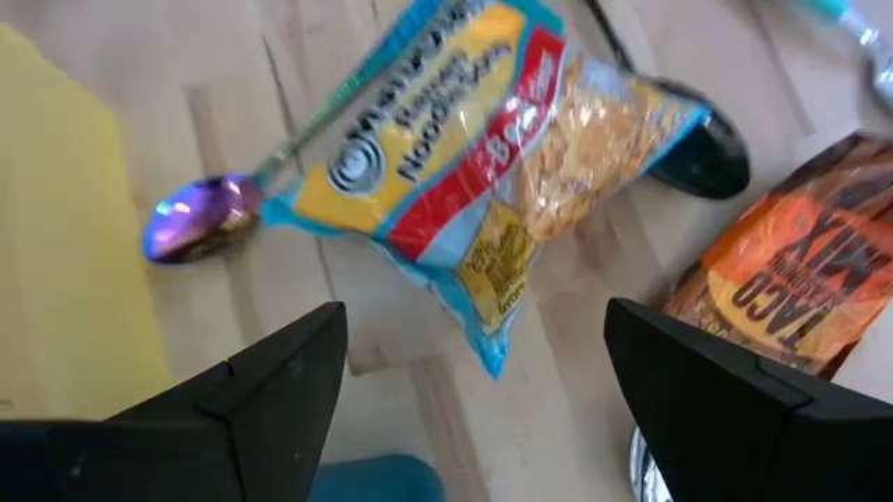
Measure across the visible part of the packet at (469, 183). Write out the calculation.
Actual size: about 10.7 cm
Endpoints: (406, 271), (568, 46)
Size in pixels = sqrt((568 - 406)^2 + (271 - 46)^2) = 277 px
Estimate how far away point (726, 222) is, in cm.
20.3
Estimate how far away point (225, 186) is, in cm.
20.0
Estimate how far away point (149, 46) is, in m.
0.222
